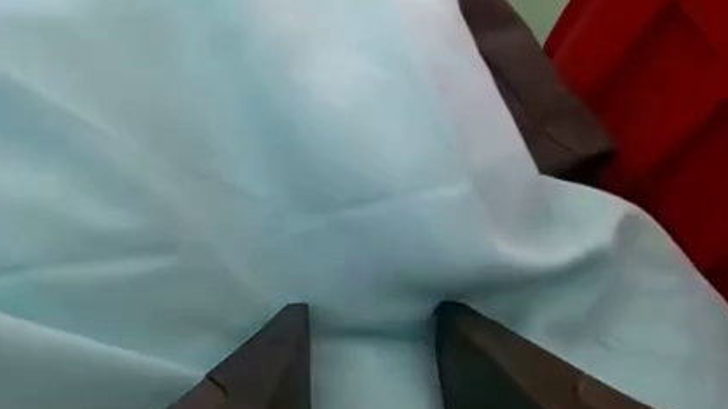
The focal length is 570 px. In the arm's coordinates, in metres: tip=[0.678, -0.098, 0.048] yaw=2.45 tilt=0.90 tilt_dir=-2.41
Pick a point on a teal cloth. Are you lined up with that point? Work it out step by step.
Teal cloth: pixel (368, 286)
Going straight down, the gripper lands at: (366, 350)
Offset right in the picture ≈ -0.001 m
Offset up in the picture ≈ 0.011 m
Picture right, in the arm's axes = (cos(yaw), sin(yaw)) = (cos(2.45), sin(2.45)) = (-0.770, 0.638)
Picture up, in the arm's axes = (-sin(yaw), cos(yaw)) = (-0.638, -0.770)
Move = offset right * picture right + offset up * picture up = -0.001 * (-0.770, 0.638) + 0.011 * (-0.638, -0.770) = (-0.006, -0.009) m
Target = tip + move = (0.678, -0.098) + (-0.006, -0.009) = (0.672, -0.107) m
Length of the move = sqrt((-0.006)^2 + (-0.009)^2) = 0.011 m
Lined up (within 0.02 m)? 0.011 < 0.02, so yes
